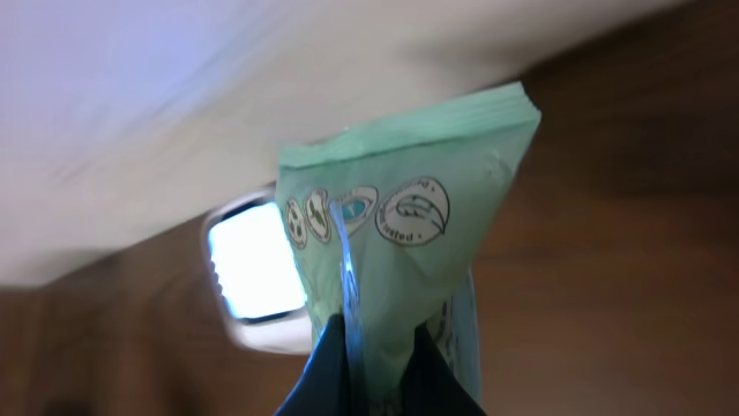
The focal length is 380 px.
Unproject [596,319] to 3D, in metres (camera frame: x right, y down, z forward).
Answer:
(0.126, 0.062, 0.204)

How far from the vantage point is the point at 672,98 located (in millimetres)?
205

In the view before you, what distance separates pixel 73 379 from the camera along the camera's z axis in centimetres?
58.1

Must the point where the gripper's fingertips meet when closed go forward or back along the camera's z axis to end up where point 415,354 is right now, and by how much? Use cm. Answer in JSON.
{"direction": "back", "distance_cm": 2.4}

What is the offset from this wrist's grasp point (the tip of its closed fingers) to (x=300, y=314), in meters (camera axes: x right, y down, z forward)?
(-0.042, 0.036, 0.149)

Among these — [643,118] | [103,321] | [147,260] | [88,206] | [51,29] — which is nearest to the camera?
[51,29]

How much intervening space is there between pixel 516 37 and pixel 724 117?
11.5 centimetres

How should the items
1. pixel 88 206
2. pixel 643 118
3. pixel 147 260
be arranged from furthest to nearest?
pixel 147 260 → pixel 88 206 → pixel 643 118

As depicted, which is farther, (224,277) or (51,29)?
(224,277)

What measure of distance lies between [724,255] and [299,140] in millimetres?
279

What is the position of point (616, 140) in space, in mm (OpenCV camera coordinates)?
(146, -39, 217)

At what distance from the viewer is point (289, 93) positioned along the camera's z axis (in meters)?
0.257

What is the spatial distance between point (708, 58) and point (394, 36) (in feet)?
0.557

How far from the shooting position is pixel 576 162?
0.745ft

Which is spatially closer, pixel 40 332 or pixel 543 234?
pixel 543 234

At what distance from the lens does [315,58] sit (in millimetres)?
228

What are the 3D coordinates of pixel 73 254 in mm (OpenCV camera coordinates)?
(-459, 76, 582)

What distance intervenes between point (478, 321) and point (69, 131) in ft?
1.052

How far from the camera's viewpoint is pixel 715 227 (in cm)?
18.4

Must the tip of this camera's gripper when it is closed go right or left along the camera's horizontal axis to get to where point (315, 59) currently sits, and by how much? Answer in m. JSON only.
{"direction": "left", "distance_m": 0.031}

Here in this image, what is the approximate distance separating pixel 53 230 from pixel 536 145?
55.8 cm

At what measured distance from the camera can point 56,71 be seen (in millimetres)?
218

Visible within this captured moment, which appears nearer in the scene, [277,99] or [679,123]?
[679,123]

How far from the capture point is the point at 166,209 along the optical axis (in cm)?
43.7

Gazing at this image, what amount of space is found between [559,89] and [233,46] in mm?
204

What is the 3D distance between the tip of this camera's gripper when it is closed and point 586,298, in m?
0.169

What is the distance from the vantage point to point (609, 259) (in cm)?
20.7
